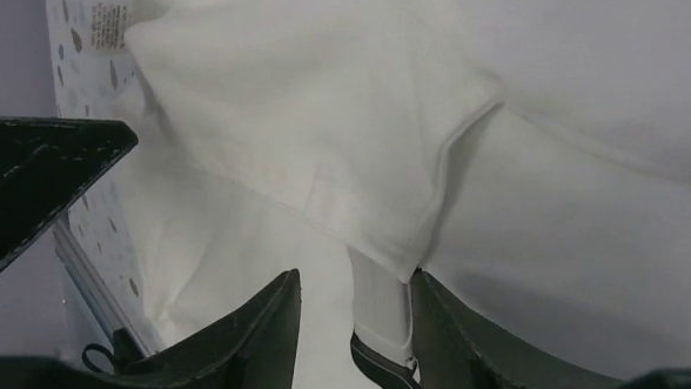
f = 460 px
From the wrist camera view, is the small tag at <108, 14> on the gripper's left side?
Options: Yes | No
Yes
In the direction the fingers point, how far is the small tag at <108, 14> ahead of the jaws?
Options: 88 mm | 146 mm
146 mm
